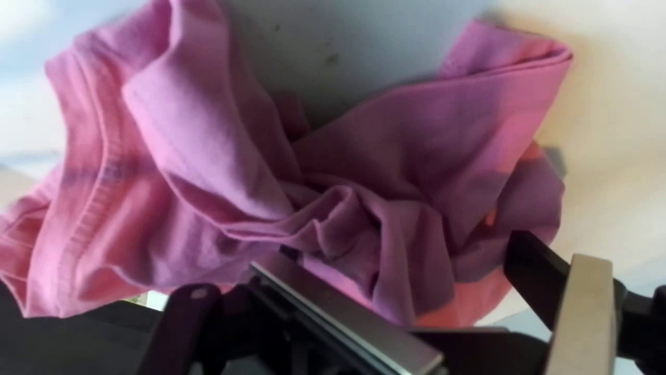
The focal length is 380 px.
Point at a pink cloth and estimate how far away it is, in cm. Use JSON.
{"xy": [322, 208], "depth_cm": 12.6}
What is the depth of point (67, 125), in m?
0.12
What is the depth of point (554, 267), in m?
0.13
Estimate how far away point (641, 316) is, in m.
0.11
